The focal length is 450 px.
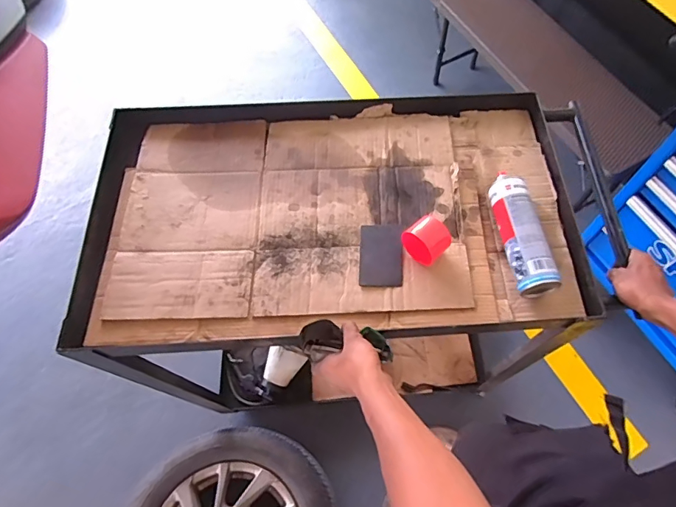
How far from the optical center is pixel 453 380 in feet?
4.457

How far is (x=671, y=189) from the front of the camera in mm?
988

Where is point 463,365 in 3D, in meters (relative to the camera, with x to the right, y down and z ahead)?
(0.399, 0.353, 1.389)

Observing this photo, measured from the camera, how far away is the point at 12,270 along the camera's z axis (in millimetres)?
1669

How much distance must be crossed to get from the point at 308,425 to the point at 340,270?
79.9 centimetres

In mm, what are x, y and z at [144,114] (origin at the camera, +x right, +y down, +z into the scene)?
(-352, -256, 865)

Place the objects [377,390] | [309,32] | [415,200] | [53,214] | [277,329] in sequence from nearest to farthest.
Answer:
1. [377,390]
2. [277,329]
3. [415,200]
4. [53,214]
5. [309,32]

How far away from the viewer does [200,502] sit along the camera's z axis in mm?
1217

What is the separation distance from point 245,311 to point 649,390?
1.336 metres

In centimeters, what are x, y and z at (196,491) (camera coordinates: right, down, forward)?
(-36.7, 62.5, 122.3)

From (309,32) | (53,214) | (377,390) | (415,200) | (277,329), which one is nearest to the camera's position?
(377,390)

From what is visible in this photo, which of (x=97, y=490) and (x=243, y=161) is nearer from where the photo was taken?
(x=243, y=161)

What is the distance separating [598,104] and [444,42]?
698mm

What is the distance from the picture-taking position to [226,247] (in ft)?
2.535

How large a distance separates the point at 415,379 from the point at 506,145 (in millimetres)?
800

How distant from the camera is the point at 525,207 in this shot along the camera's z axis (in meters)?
0.702

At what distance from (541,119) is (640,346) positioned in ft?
3.196

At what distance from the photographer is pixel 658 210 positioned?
1.049m

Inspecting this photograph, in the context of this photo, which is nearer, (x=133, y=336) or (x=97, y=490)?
(x=133, y=336)

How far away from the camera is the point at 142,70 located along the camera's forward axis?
2211mm

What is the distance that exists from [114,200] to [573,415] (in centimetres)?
136.6

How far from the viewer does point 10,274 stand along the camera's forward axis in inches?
65.33

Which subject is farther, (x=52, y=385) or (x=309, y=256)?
(x=52, y=385)
